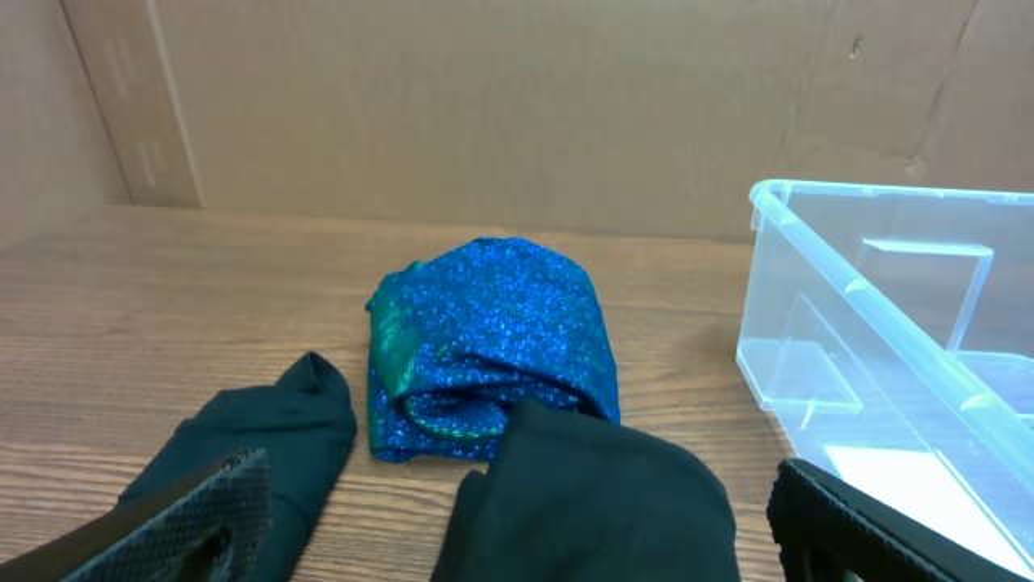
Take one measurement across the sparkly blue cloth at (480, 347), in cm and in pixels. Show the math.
Physical size ≈ 15.1 cm
Opposite edges: (371, 352), (608, 343)
Size in pixels = √((608 - 371)² + (352 - 343)²) = 237 px
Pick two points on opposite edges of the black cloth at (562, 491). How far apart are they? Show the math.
Physical size ≈ 13.4 cm
Opposite edges: (458, 491), (724, 491)
Size in pixels = 724 - 458 = 266 px
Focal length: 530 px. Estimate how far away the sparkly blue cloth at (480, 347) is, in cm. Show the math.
Depth = focal length · physical size / size in pixels = 530 · 15.1 / 237 = 33.8 cm
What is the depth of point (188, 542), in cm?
7.5
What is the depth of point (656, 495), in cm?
23.7
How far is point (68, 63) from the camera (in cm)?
57.5
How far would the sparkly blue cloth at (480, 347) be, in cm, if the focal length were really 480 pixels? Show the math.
Depth = focal length · physical size / size in pixels = 480 · 15.1 / 237 = 30.6 cm
